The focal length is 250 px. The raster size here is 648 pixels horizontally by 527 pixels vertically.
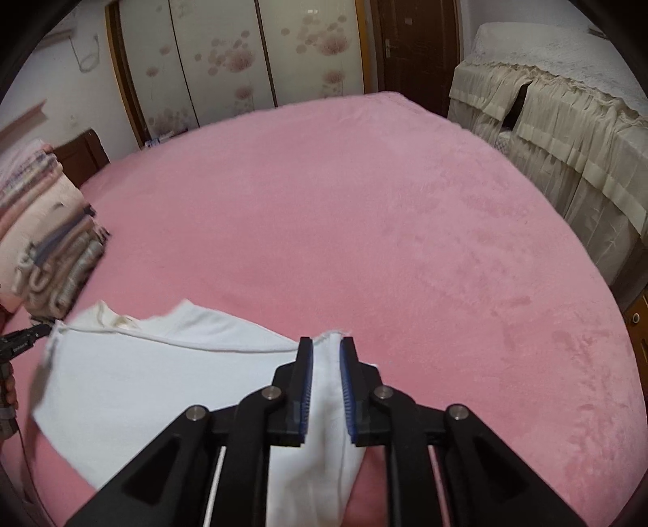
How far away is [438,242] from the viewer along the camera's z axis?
0.823 feet

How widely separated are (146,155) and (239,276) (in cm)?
140.1

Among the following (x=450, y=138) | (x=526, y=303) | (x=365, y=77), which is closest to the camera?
(x=526, y=303)

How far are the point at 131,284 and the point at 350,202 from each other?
349mm

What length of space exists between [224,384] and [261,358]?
39mm

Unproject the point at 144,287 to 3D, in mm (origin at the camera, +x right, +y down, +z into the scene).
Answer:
(-253, 11, 280)

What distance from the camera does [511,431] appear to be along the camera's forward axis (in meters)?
0.121

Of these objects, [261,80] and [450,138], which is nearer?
[450,138]

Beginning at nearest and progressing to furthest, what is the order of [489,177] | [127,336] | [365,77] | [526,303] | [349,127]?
[526,303] → [127,336] → [489,177] → [349,127] → [365,77]

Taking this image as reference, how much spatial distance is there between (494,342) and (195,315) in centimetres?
28.7

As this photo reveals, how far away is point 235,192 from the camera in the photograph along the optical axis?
1.322ft

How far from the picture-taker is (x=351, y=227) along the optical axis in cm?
28.8

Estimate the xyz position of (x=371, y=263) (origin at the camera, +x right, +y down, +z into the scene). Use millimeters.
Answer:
(47, -17, 247)

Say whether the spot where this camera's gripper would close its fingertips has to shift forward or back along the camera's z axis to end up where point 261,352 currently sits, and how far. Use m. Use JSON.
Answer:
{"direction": "forward", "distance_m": 0.067}

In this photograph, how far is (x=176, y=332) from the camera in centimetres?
22.0

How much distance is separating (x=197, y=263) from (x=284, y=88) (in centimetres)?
187.3

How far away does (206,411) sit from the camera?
0.065m

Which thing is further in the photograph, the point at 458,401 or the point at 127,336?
the point at 127,336

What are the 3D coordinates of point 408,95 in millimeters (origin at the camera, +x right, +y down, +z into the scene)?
(854, -1886, 1904)

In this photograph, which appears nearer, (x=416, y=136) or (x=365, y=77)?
(x=416, y=136)

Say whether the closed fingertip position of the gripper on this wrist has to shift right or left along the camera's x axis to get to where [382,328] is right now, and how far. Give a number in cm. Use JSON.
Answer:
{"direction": "right", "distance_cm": 4.7}

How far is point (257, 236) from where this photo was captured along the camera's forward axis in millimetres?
305

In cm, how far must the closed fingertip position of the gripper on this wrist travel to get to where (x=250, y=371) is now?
9.1

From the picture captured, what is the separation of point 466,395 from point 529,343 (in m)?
0.083

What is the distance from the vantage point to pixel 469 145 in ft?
1.366

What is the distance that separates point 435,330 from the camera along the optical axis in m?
0.189

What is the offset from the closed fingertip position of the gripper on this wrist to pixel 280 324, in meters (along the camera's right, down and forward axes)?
(-0.041, 0.004, 0.087)
